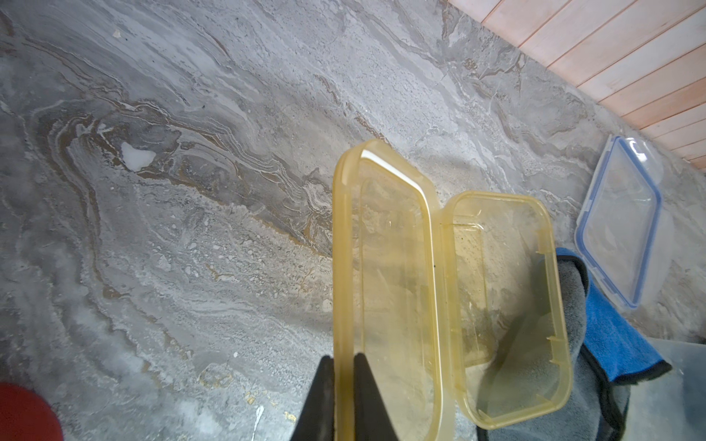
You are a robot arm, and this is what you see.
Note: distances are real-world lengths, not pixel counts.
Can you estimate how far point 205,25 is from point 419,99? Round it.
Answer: 22 centimeters
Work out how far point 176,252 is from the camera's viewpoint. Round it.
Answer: 18 centimeters
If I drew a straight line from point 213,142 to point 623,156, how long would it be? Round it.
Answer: 60 centimeters
